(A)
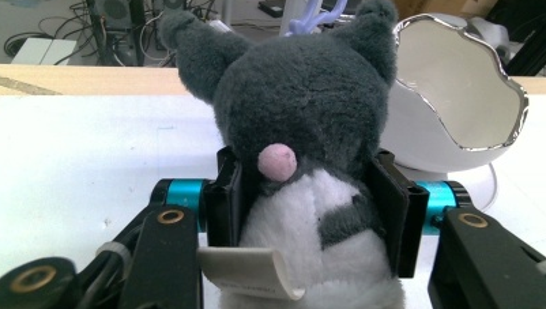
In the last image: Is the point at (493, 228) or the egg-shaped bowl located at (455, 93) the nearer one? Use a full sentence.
In the comparison between the point at (493, 228) and the egg-shaped bowl located at (455, 93), the closer to the camera is the point at (493, 228).

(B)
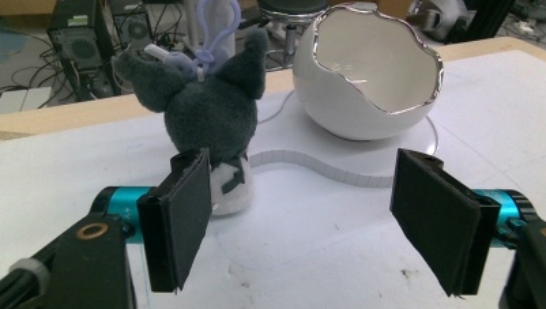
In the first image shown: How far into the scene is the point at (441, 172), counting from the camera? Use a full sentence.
The distance between the lens and the point at (441, 172) is 23.7 cm.

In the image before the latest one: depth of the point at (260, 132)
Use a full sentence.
Judging by eye, the point at (260, 132) is 7.9 cm from the camera.

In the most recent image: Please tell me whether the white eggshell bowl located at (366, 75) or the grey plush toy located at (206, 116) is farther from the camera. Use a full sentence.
Out of the white eggshell bowl located at (366, 75) and the grey plush toy located at (206, 116), the one further from the camera is the white eggshell bowl.

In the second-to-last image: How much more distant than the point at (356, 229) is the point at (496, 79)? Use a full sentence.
Taking the point at (356, 229) as the reference, the point at (496, 79) is farther away by 18.2 cm.

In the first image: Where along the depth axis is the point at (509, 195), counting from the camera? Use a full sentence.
The camera sees the point at (509, 195) at a depth of 28.2 cm.

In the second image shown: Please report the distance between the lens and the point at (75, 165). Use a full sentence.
The distance from the camera to the point at (75, 165) is 26.3 cm.

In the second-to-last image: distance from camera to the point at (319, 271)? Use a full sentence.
In camera coordinates, the point at (319, 271) has a depth of 6.8 cm.

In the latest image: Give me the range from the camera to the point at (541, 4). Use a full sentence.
Relative to the camera, the point at (541, 4) sits at a depth of 279.9 cm.

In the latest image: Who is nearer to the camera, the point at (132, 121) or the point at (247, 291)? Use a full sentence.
Of the point at (132, 121) and the point at (247, 291), the lower depth value goes to the point at (247, 291).

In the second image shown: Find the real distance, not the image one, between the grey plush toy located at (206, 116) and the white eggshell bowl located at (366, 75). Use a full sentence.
Going straight from the grey plush toy located at (206, 116) to the white eggshell bowl located at (366, 75) covers 20.5 cm.

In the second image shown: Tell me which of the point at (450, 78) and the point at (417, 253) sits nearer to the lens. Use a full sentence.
Of the two, the point at (450, 78) and the point at (417, 253), the one nearest the camera is the point at (417, 253).

